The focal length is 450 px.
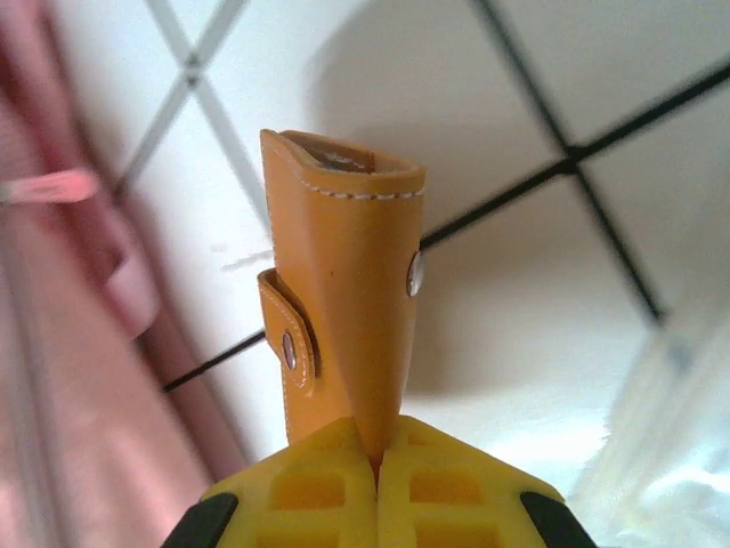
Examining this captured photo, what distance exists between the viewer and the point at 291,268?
0.331 feet

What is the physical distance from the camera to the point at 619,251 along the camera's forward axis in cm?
10.1

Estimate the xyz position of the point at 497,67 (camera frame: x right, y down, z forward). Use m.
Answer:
(0.031, -0.049, 0.105)

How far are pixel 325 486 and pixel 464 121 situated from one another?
0.295 feet

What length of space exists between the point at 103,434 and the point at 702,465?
0.219 metres

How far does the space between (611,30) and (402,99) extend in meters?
0.051

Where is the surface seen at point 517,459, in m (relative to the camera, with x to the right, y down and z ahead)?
(0.045, 0.054, 0.133)

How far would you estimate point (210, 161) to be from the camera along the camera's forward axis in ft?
0.590

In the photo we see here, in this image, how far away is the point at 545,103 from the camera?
0.331 ft

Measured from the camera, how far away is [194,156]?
0.185 metres

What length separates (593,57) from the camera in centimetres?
9.3

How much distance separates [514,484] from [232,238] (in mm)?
151

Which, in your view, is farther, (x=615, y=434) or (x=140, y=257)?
(x=140, y=257)

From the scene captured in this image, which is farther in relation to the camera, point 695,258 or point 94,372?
point 94,372

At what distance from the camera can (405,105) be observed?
12.2cm

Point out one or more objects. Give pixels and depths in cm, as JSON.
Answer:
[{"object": "case", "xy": [342, 263], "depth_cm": 6.6}, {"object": "bag", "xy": [46, 377], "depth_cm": 18.5}]

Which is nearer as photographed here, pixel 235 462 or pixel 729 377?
pixel 729 377

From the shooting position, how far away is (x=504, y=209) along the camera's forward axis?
114 millimetres
